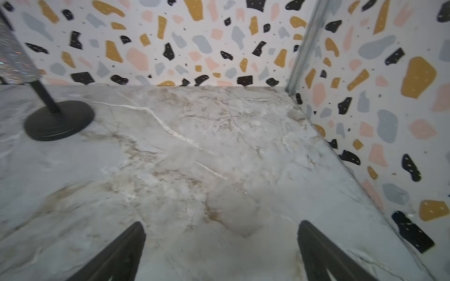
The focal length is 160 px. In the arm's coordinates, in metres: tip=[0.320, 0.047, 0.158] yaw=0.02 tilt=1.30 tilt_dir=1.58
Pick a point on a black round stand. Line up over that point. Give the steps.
Black round stand: pixel (58, 120)
Going straight down, the gripper lands at: (215, 276)
Offset right in the picture: about -0.324 m
Offset up in the picture: about 0.229 m
Picture right, in the arm's axes = (cos(yaw), sin(yaw)) = (cos(0.02), sin(0.02)) = (1.000, 0.020)
Picture up, in the arm's axes = (-sin(yaw), cos(yaw)) = (-0.020, 1.000)
Move = offset right * picture right + offset up * picture up = -0.324 * (1.000, 0.020) + 0.229 * (-0.020, 1.000) = (-0.329, 0.223) m
Target = tip + move = (0.320, 0.047) + (-0.329, 0.223) = (-0.009, 0.270) m
Length of the move = sqrt((-0.329)^2 + 0.223^2) = 0.397 m
Lined up already (within 0.02 m)? 0.397 >= 0.02, so no
